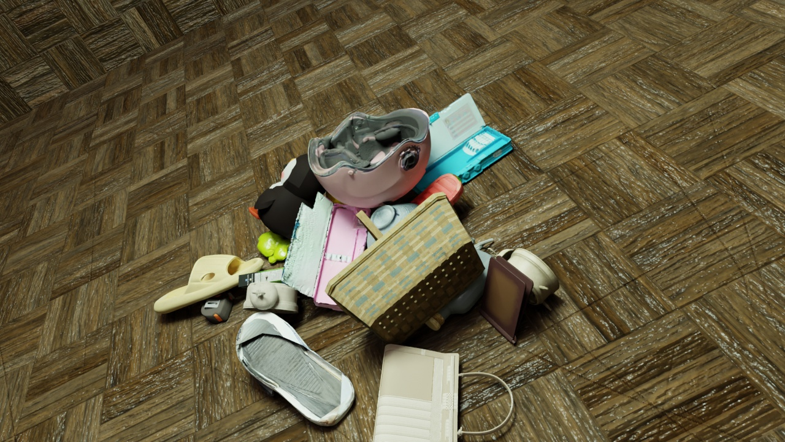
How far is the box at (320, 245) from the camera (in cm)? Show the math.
Opposite edges: (355, 207), (317, 305)
Actual span across the line of sight ≈ 20.6 cm
Apparent span = √((355 - 317)² + (305 - 207)²) = 105 px
Focal length ≈ 560 px
Distance = focal length × actual span / apparent span = 560 × 20.6 / 105 = 109.9 cm
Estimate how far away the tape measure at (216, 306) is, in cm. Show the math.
Opposite edges: (200, 308), (232, 308)
Actual span across the line of sight ≈ 6.5 cm
Apparent span = 232 - 200 = 32 px
Distance = focal length × actual span / apparent span = 560 × 6.5 / 32 = 113.8 cm
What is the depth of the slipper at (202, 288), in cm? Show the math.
Opposite edges: (153, 306), (264, 261)
Actual span across the line of sight ≈ 25.5 cm
Apparent span = √((264 - 153)² + (306 - 261)²) = 120 px
Distance = focal length × actual span / apparent span = 560 × 25.5 / 120 = 119.0 cm
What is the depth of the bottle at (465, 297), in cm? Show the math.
Opposite edges: (485, 252), (436, 330)
Actual span across the line of sight ≈ 16.1 cm
Apparent span = √((485 - 436)² + (330 - 252)²) = 92 px
Distance = focal length × actual span / apparent span = 560 × 16.1 / 92 = 98.0 cm
